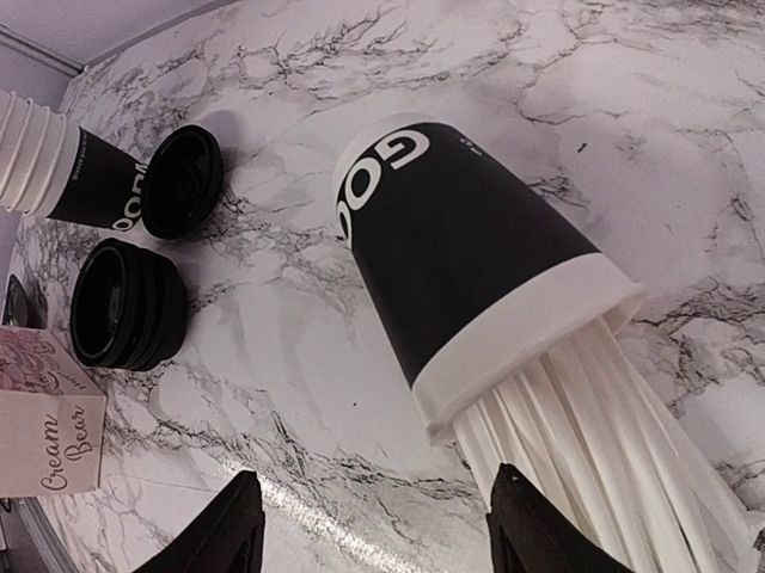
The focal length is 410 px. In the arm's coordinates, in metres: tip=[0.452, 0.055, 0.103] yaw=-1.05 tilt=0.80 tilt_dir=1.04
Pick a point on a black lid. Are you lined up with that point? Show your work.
Black lid: pixel (184, 173)
Going straight down, the gripper lands at: (443, 453)
Error right in the image ≈ -0.211 m
Error up in the image ≈ 0.185 m
Image right, in the arm's axes = (cos(yaw), sin(yaw)) = (cos(-1.05), sin(-1.05)) = (0.498, -0.867)
Image up, in the arm's axes = (-sin(yaw), cos(yaw)) = (0.867, 0.498)
Move = error right · image right + error up · image up = -0.211 · (0.498, -0.867) + 0.185 · (0.867, 0.498) = (0.055, 0.275) m
Target = tip + move = (0.452, 0.055) + (0.055, 0.275) = (0.507, 0.330) m
Distance to move = √(0.055² + 0.275²) = 0.280 m
Lined up (within 0.02 m)? 0.280 ≥ 0.02, so no
